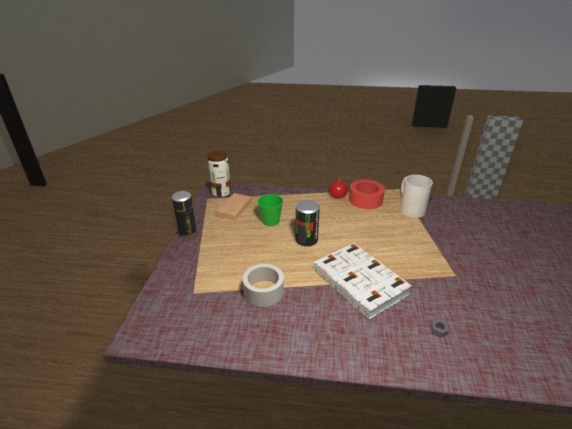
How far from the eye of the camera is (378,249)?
1112 mm

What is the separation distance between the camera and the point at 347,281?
0.97 meters

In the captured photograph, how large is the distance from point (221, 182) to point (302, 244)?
1.250 feet

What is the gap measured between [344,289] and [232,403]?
944mm

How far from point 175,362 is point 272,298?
0.826 ft

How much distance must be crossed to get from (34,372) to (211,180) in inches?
48.37

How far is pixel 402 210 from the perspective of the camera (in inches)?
49.70

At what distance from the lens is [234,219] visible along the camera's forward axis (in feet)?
4.04

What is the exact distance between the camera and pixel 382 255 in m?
1.09

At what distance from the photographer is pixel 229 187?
135.5 centimetres

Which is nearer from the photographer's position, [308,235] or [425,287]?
[425,287]

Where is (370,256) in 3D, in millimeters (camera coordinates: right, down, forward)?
(222, 111, 1044)

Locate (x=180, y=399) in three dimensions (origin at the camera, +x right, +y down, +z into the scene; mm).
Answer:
(-431, 755, 1612)

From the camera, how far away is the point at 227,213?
48.46 inches

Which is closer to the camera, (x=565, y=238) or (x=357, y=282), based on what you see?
(x=357, y=282)

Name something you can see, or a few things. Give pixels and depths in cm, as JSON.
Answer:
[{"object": "book", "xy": [362, 279], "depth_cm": 97.0}, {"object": "can", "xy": [184, 214], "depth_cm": 111.4}]

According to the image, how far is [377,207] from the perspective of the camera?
129.1 cm
